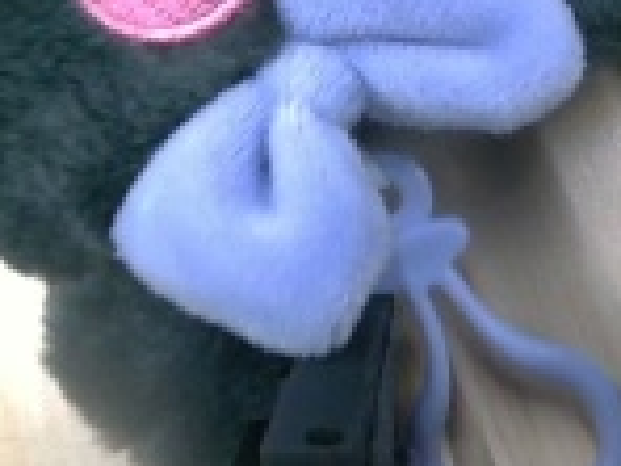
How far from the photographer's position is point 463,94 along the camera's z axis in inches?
3.38

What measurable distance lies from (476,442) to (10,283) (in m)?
0.073

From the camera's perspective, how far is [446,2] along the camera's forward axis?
84 millimetres

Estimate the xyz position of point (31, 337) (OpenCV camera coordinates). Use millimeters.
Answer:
(-40, 16, 138)

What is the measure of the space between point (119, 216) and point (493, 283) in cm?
4.6

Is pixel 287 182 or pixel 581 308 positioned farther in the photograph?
pixel 581 308

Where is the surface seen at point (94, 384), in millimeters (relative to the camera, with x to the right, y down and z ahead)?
(-23, 17, 104)

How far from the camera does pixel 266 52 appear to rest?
9.0 cm

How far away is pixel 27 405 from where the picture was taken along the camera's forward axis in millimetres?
138

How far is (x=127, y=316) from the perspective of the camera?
3.93 inches

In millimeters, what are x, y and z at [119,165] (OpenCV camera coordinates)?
(-18, -6, 93)

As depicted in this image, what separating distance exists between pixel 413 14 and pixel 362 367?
33 millimetres

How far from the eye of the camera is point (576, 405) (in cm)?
10.8

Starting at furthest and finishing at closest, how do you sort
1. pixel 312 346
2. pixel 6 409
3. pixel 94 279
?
1. pixel 6 409
2. pixel 94 279
3. pixel 312 346

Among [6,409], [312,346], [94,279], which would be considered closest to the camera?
[312,346]

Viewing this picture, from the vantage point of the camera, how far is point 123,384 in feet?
0.336

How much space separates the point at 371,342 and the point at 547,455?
0.035 metres

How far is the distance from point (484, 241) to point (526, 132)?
0.048 ft

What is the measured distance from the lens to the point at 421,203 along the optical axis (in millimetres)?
116

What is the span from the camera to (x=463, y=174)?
4.57 inches

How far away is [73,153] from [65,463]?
2.34 inches

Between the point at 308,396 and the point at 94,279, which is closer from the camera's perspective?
the point at 308,396
